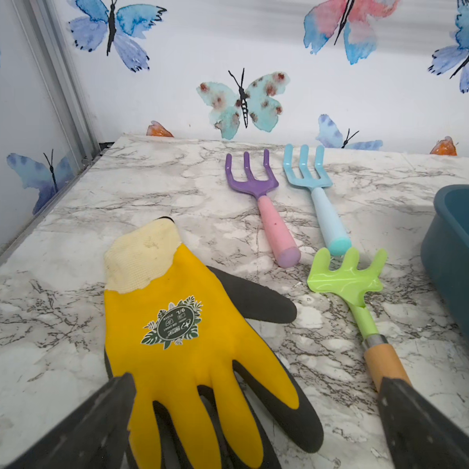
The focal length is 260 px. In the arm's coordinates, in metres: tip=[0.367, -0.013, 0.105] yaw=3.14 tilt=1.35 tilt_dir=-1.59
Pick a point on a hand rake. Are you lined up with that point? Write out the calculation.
Hand rake: at (333, 230)
Spot straight below the gripper: (248, 449)
Gap right in the picture ≈ 0.090 m
Gap up in the picture ≈ 0.183 m
Picture right, in the arm's axes = (cos(yaw), sin(yaw)) = (cos(3.14), sin(3.14)) = (-1.000, 0.002)
Picture up, in the arm's axes = (-sin(yaw), cos(yaw)) = (-0.002, -1.000)
Move = gap right × picture right + gap up × picture up = 0.090 × (-1.000, 0.002) + 0.183 × (-0.002, -1.000) = (-0.090, -0.183) m
Target = tip + move = (0.367, -0.013) + (-0.090, -0.183) = (0.277, -0.196) m
Distance to move = √((-0.090)² + (-0.183)²) = 0.204 m
Lined up (within 0.02 m)? 0.204 ≥ 0.02, so no
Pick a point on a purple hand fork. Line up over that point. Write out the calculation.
Purple hand fork: at (286, 251)
Spot straight below the gripper: (248, 449)
Gap right in the picture ≈ 0.036 m
Gap up in the picture ≈ 0.147 m
Picture right, in the arm's axes = (cos(yaw), sin(yaw)) = (cos(3.14), sin(3.14)) = (-1.000, 0.002)
Picture up, in the arm's axes = (-sin(yaw), cos(yaw)) = (-0.002, -1.000)
Move = gap right × picture right + gap up × picture up = 0.036 × (-1.000, 0.002) + 0.147 × (-0.002, -1.000) = (-0.036, -0.147) m
Target = tip + move = (0.367, -0.013) + (-0.036, -0.147) = (0.331, -0.160) m
Distance to move = √((-0.036)² + (-0.147)²) = 0.151 m
Already lined up (within 0.02 m)? 0.151 ≥ 0.02, so no
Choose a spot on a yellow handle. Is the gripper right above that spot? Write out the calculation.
Yellow handle: at (382, 360)
Spot straight below the gripper: (248, 449)
Gap right in the picture ≈ 0.095 m
Gap up in the picture ≈ 0.050 m
Picture right, in the arm's axes = (cos(yaw), sin(yaw)) = (cos(3.14), sin(3.14)) = (-1.000, 0.002)
Picture up, in the arm's axes = (-sin(yaw), cos(yaw)) = (-0.002, -1.000)
Move = gap right × picture right + gap up × picture up = 0.095 × (-1.000, 0.002) + 0.050 × (-0.002, -1.000) = (-0.095, -0.050) m
Target = tip + move = (0.367, -0.013) + (-0.095, -0.050) = (0.272, -0.063) m
Distance to move = √((-0.095)² + (-0.050)²) = 0.107 m
Lined up (within 0.02 m)? 0.107 ≥ 0.02, so no
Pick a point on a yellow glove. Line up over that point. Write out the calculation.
Yellow glove: at (179, 336)
Spot straight below the gripper: (248, 449)
Gap right in the picture ≈ -0.049 m
Gap up in the picture ≈ 0.060 m
Picture right, in the arm's axes = (cos(yaw), sin(yaw)) = (cos(3.14), sin(3.14)) = (-1.000, 0.002)
Picture up, in the arm's axes = (-sin(yaw), cos(yaw)) = (-0.002, -1.000)
Move = gap right × picture right + gap up × picture up = -0.049 × (-1.000, 0.002) + 0.060 × (-0.002, -1.000) = (0.049, -0.060) m
Target = tip + move = (0.367, -0.013) + (0.049, -0.060) = (0.416, -0.073) m
Distance to move = √(0.049² + (-0.060)²) = 0.077 m
Already lined up (within 0.02 m)? 0.077 ≥ 0.02, so no
